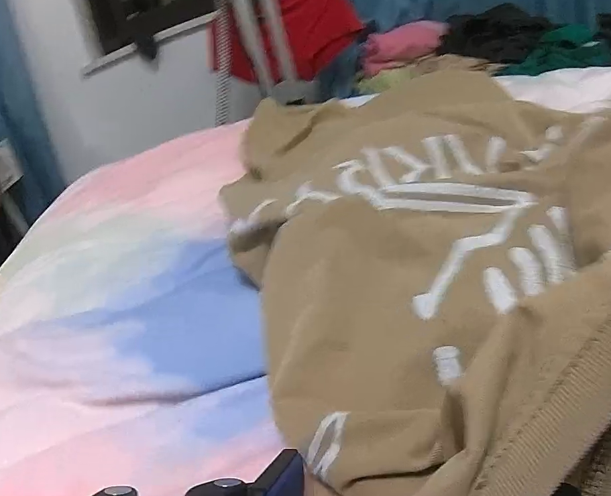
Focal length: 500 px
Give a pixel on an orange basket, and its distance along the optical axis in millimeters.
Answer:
No orange basket in this image
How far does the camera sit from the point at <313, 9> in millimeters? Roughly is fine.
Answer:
1219 mm
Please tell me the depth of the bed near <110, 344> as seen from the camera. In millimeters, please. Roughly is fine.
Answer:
289 mm
